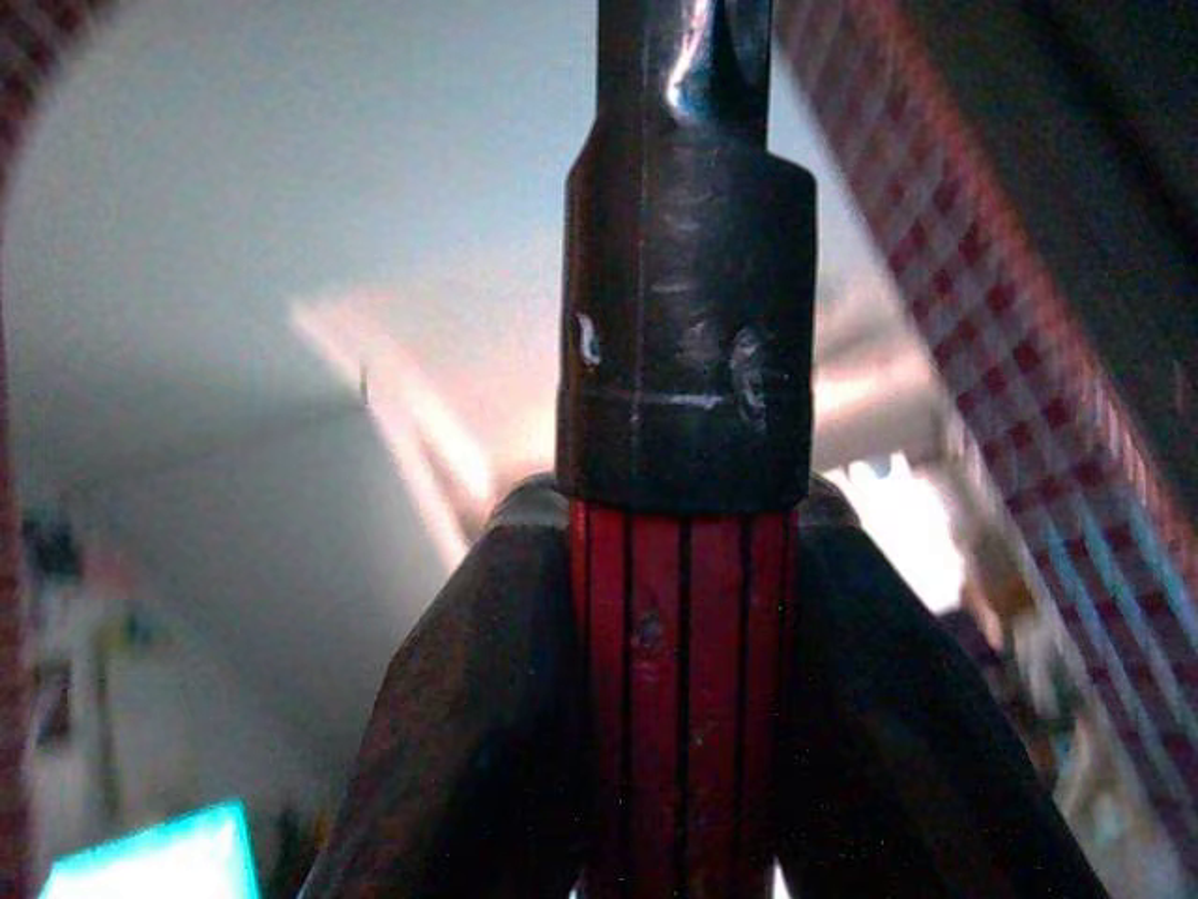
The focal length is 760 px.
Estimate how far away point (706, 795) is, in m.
0.065
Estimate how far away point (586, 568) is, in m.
0.065
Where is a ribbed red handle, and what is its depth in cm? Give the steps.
Location: (680, 598)
Endpoints: (592, 700), (777, 700)
Size in pixels = 777 - 592 = 185 px
Real size: about 1.6 cm
Distance = focal length * real size / size in pixels = 760 * 1.6 / 185 = 6.6 cm
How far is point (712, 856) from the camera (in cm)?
6.6
